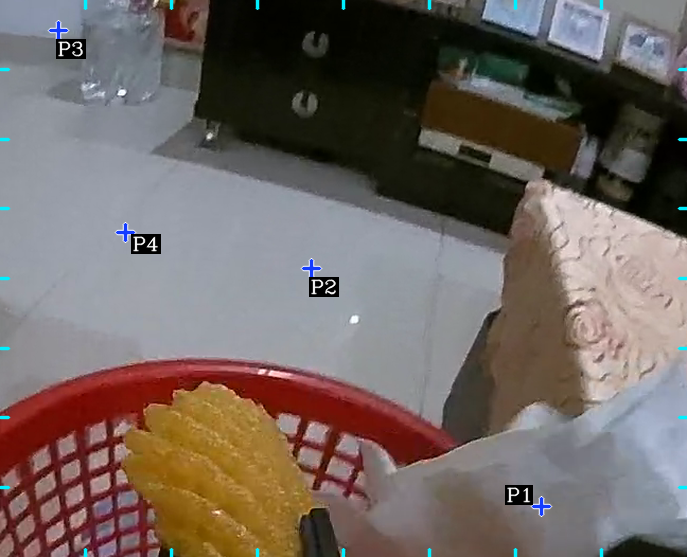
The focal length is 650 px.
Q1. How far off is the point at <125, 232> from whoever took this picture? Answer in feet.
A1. ~3.9 ft

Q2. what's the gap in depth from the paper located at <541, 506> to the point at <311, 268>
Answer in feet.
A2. ~3.6 ft

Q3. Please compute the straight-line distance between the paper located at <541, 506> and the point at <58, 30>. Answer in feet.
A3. ~7.2 ft

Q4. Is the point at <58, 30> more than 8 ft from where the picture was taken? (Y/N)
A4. N

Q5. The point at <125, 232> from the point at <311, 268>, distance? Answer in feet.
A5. ~1.2 ft

